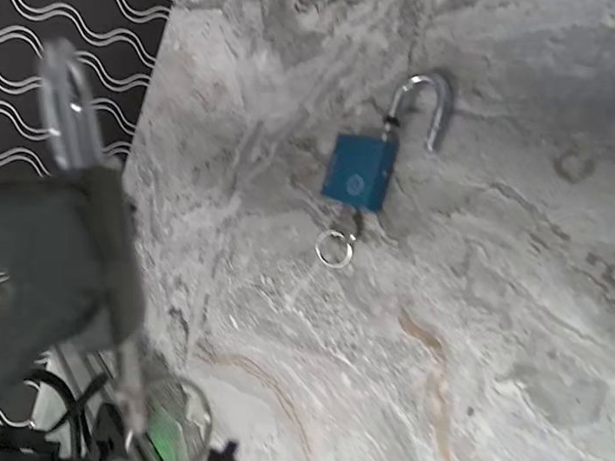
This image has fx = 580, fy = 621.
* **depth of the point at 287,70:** 0.414 m.
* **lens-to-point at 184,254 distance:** 0.476 m.
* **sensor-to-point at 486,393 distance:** 0.266 m.
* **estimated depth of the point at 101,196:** 0.088 m.
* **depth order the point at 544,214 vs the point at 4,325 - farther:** The point at 544,214.
